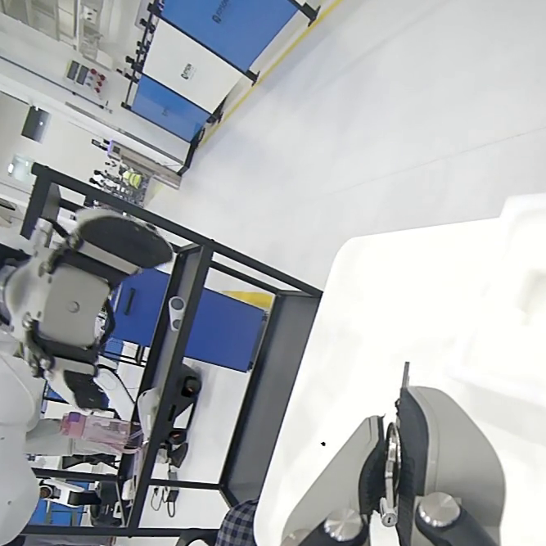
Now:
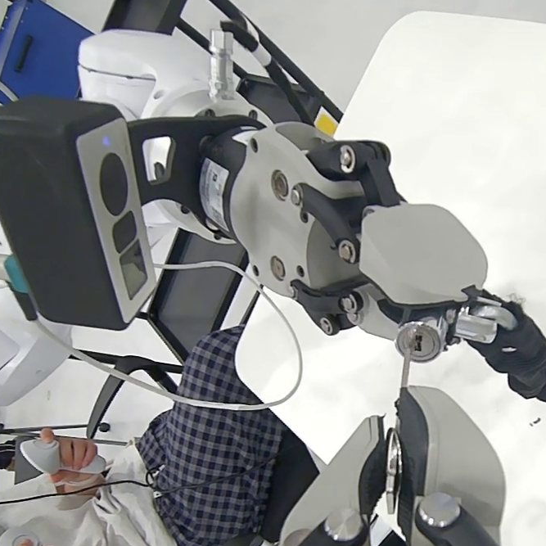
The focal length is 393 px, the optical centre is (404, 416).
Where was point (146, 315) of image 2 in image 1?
[214, 486]
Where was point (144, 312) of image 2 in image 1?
[217, 483]
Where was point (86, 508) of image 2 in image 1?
out of view
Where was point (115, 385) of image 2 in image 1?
out of view
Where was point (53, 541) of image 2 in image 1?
out of view
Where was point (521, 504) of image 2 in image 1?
out of view
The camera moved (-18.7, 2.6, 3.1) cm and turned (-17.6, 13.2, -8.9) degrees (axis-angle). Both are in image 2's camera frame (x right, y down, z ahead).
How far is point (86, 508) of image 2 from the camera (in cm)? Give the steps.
Same point in image 1: out of view, so can't triangulate
Depth by eye: about 71.7 cm
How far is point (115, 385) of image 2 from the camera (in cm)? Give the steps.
Same point in image 1: out of view, so can't triangulate
Depth by eye: about 85.4 cm
